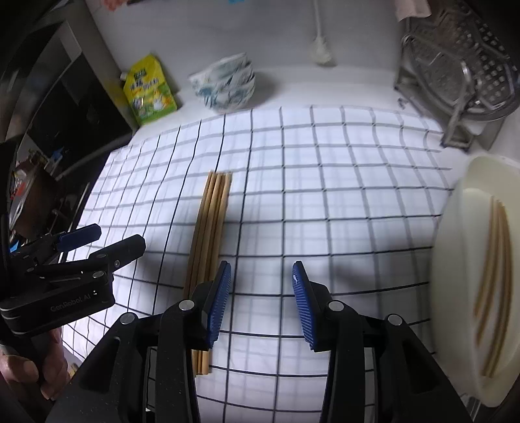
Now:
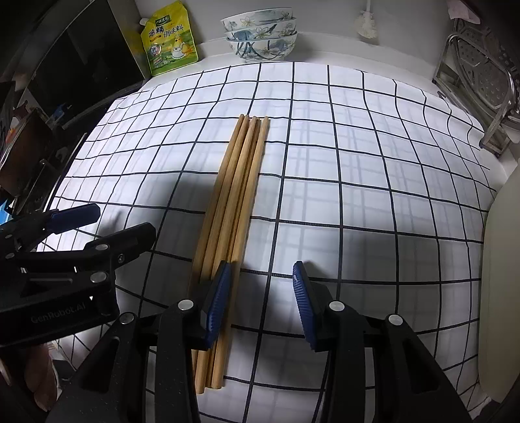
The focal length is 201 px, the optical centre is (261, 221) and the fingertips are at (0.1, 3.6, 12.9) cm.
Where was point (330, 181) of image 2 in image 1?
[277, 222]
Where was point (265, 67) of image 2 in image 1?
[229, 119]
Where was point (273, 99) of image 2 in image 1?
[235, 151]
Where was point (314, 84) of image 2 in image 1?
[269, 130]
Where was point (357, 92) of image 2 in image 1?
[308, 129]
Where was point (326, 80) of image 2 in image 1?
[279, 124]
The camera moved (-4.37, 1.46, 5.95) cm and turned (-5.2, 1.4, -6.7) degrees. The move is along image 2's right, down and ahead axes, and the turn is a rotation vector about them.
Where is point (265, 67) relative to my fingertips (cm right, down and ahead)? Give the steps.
In image 1: (229, 119)
Lens distortion: too large to triangulate
Estimated depth: about 21.5 cm
Right of the camera: about 0.6 cm
Down from the camera: about -21.1 cm
From the fingertips = (right, down, depth) - fingertips = (0.6, -21.1, 21.5) - (0.1, 3.6, 12.9) = (0.5, -24.7, 8.6) cm
Is that point where the fingertips would close? no
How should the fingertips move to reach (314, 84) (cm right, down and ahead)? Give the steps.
In image 1: (269, 130)
Lens distortion: too large to triangulate
Estimated depth: about 20.5 cm
Right of the camera: about 6.9 cm
Down from the camera: about -17.5 cm
From the fingertips = (right, down, depth) - fingertips = (6.9, -17.5, 20.5) - (0.1, 3.6, 12.9) = (6.8, -21.1, 7.6) cm
Is that point where the fingertips would close? no
